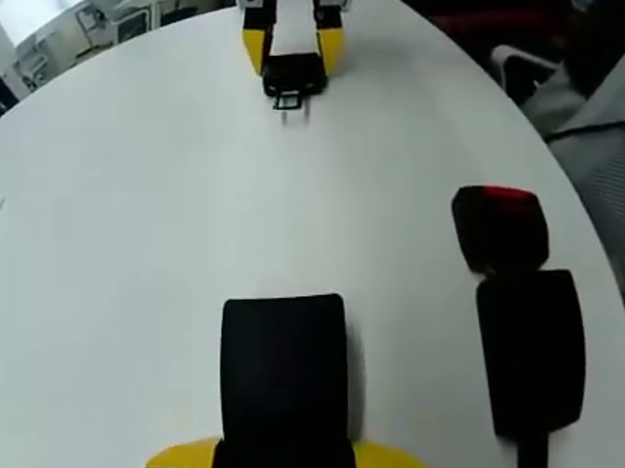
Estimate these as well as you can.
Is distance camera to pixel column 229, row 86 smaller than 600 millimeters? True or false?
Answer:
true
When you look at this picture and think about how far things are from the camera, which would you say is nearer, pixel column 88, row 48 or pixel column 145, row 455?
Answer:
pixel column 145, row 455
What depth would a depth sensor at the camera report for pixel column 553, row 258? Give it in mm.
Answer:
roughly 159 millimeters
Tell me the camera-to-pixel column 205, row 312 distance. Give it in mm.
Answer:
roughly 151 millimeters
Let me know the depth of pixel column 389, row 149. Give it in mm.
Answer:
roughly 207 millimeters
